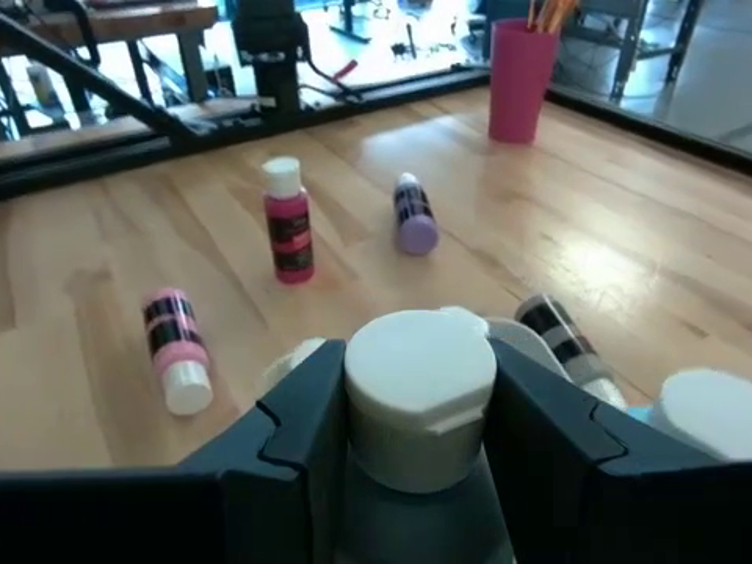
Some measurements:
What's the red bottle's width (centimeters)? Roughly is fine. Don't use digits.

Three centimetres.

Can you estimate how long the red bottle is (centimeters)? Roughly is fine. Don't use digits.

Ten centimetres.

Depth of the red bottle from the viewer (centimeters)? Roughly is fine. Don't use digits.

Thirty-seven centimetres.

